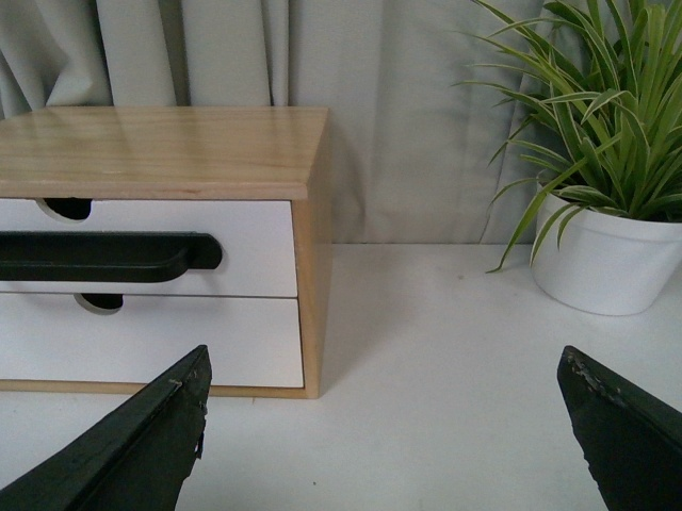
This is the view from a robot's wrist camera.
quick check: the point at 413,294 or the drawer at 257,250 closer to cam? drawer at 257,250
Looking at this photo, is the handle at 108,257 farther from the camera than the point at 599,149? (Y/N) N.
i need the depth for the point at 605,210
I need it in centimetres. Just the number. 44.1
